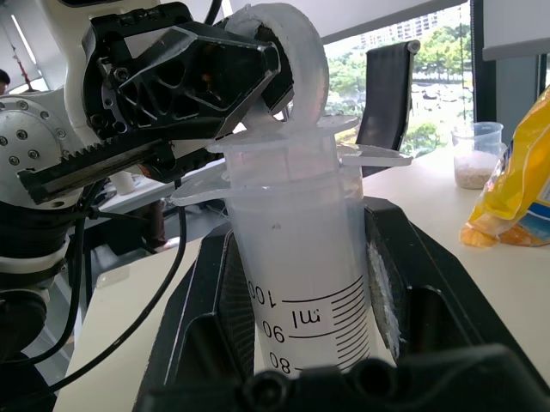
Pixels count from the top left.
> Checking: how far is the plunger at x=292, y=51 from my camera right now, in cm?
7.4 cm
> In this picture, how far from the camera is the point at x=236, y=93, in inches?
3.6 in
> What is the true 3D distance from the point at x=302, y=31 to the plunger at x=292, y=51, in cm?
0.5 cm
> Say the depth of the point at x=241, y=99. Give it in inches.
3.6 in
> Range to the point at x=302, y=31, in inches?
2.9 in
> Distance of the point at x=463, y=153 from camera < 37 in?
yep
